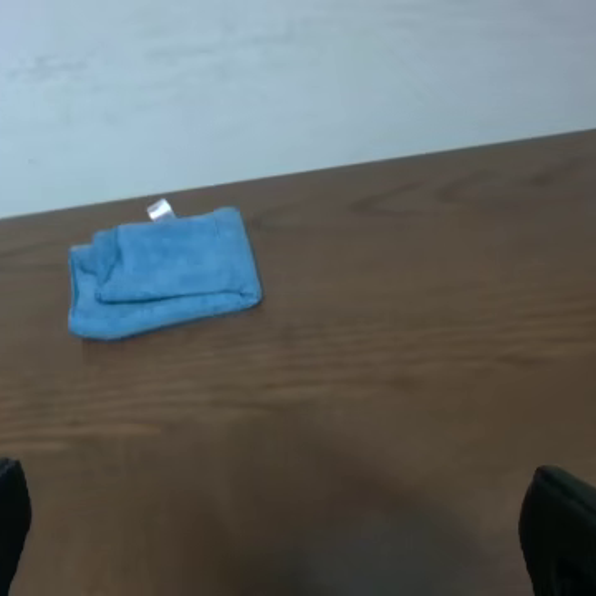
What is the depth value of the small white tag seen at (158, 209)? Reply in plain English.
Looking through the camera, the small white tag seen at (158, 209) is about 53 centimetres away.

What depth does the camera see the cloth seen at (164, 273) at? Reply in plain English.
The cloth seen at (164, 273) sits 46 centimetres from the camera.

